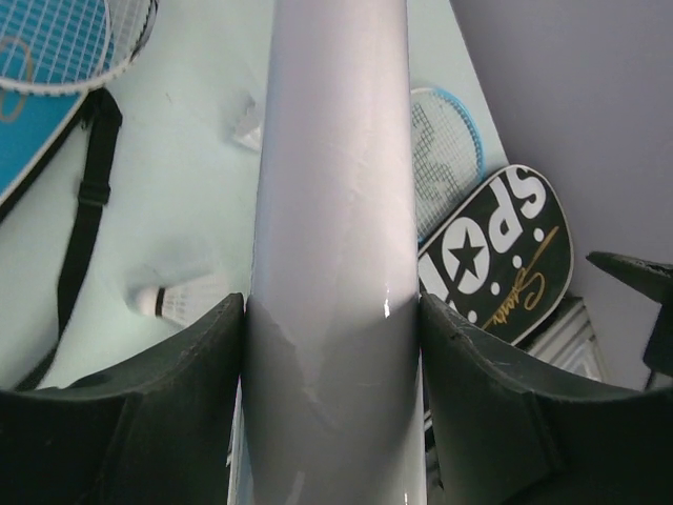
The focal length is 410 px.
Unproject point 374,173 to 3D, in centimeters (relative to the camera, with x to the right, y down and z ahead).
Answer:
(1.2, -2.8, 13.7)

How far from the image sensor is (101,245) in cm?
35.2

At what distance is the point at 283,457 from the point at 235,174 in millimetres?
346

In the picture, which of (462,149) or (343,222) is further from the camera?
(462,149)

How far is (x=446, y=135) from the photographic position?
580 millimetres

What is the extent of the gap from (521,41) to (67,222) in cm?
66.7

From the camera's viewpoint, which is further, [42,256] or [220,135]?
[220,135]

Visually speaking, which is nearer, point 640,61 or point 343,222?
point 343,222

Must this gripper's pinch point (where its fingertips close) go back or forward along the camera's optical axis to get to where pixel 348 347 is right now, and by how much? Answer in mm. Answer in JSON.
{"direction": "back", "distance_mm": 25}

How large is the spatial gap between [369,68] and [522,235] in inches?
22.18

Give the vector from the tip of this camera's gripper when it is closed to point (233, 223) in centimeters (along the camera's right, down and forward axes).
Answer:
(-10.6, -5.0, 26.7)

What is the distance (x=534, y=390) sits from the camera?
6.5cm

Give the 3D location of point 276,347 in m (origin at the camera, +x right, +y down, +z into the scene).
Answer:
(-0.020, 0.029, 0.128)

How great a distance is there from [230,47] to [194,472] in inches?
17.42

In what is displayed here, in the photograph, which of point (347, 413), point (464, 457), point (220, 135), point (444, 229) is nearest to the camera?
point (464, 457)

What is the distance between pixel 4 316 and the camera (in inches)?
12.31

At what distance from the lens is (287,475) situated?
11.8 centimetres

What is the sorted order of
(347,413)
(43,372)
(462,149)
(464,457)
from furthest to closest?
(462,149) > (43,372) > (347,413) > (464,457)

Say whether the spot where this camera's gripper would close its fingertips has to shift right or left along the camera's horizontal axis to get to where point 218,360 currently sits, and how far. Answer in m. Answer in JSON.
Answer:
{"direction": "left", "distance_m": 0.030}

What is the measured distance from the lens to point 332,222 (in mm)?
132

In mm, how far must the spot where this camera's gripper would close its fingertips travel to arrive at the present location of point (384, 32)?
103

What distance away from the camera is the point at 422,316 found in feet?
0.46

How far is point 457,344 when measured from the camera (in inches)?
3.99

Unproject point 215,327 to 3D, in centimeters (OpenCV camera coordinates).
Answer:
(-3.4, 1.9, 11.0)

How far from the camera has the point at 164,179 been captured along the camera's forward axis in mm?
385

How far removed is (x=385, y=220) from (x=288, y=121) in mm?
49

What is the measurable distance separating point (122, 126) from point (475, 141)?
47.7 cm
